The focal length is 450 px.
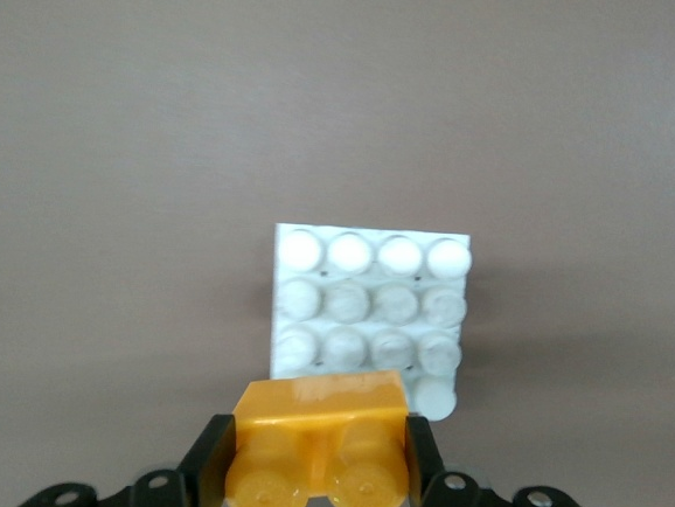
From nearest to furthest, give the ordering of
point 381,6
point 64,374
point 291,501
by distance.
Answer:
point 291,501, point 381,6, point 64,374

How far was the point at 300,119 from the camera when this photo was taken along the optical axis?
295 millimetres

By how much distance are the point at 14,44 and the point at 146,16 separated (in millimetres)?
82

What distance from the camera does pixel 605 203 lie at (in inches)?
12.06

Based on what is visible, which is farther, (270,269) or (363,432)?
(270,269)

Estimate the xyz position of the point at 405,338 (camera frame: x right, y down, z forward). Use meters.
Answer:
(0.045, 0.056, 0.297)

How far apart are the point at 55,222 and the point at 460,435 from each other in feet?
1.036

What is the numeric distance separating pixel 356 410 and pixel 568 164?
0.792 feet

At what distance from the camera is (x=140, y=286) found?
305 mm

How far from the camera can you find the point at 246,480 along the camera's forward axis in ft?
0.439

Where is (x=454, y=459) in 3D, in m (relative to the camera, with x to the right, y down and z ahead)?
(0.087, 0.153, 0.328)

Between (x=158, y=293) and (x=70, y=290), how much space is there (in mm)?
58

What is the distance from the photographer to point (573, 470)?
332mm

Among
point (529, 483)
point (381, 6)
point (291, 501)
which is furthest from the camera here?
point (529, 483)

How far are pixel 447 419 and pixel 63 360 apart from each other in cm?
27.3

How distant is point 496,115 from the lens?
0.297m

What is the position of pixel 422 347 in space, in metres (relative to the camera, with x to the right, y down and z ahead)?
(0.056, 0.063, 0.298)

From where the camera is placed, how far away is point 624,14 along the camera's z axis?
0.291m

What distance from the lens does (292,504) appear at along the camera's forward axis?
0.134 m

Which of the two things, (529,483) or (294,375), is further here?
(529,483)

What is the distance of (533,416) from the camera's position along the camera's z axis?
1.067 feet

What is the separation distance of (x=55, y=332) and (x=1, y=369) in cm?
4.6

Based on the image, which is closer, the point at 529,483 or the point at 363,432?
the point at 363,432
